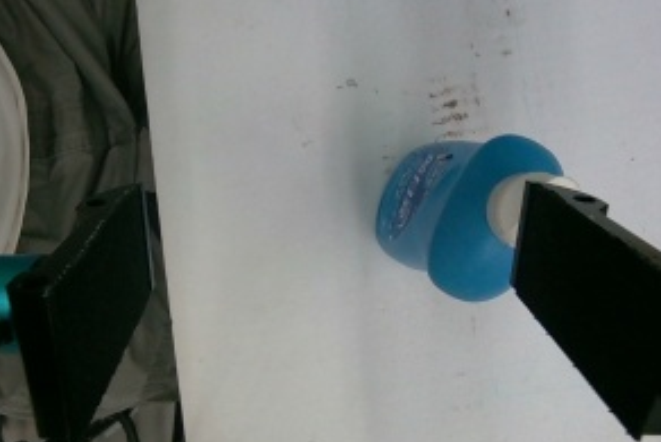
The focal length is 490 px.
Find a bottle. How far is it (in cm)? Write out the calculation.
Location: (449, 209)
Edge pixels: (424, 268), (514, 137)
Size in the image = sqrt((514 - 424)^2 + (268 - 137)^2) = 159 px
Actual size: about 7.5 cm
Distance from the camera = focal length * actual size / size in the image = 490 * 7.5 / 159 = 23.1 cm
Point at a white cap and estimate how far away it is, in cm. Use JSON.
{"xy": [505, 198], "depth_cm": 19.9}
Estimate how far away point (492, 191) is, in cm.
21.3
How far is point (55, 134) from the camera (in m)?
0.41
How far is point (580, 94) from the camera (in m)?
0.39
